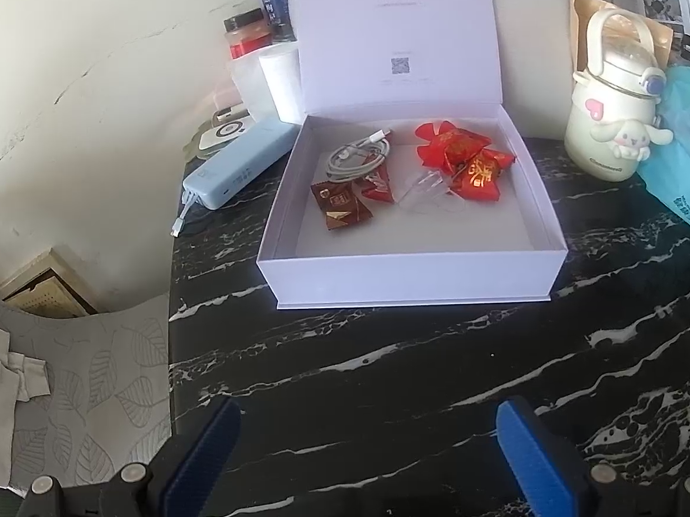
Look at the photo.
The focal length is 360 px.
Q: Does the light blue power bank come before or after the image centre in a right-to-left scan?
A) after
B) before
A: A
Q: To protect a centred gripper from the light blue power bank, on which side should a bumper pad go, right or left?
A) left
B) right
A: A
